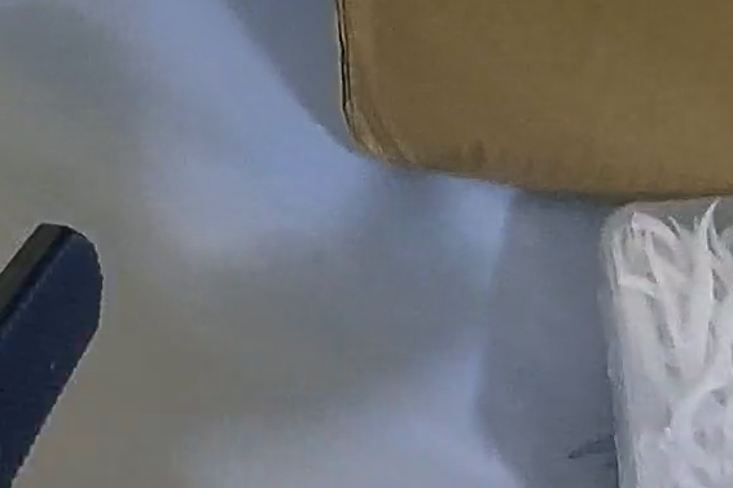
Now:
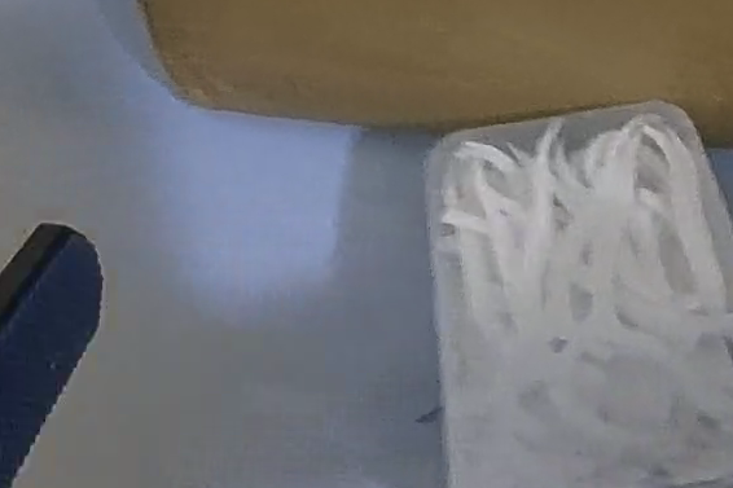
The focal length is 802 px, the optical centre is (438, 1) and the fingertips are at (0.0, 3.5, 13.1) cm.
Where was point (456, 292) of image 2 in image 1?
[629, 344]
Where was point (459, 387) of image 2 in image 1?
[635, 427]
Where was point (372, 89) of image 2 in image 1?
[547, 160]
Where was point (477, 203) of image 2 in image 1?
[648, 269]
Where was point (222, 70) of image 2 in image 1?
[406, 130]
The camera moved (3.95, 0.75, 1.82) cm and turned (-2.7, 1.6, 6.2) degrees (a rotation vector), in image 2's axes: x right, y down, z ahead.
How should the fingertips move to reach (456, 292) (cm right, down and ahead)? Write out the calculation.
Same point in image 1: (629, 344)
Lens distortion: too large to triangulate
Estimated depth ≈ 13.8 cm
Right of the camera ≈ 0.3 cm
Down from the camera ≈ 5.2 cm
Offset = (right, down, depth) − fingertips = (0.3, 5.2, 13.8) − (0.0, 3.5, 13.1) = (0.3, 1.7, 0.7) cm
Would the fingertips close on that exact spot? no
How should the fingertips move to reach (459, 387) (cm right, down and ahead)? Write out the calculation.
Same point in image 1: (635, 427)
Lens distortion: too large to triangulate
Estimated depth ≈ 11.8 cm
Right of the camera ≈ 0.3 cm
Down from the camera ≈ 6.2 cm
Offset = (right, down, depth) − fingertips = (0.3, 6.2, 11.8) − (0.0, 3.5, 13.1) = (0.3, 2.7, -1.3) cm
Would the fingertips close on that exact spot? no
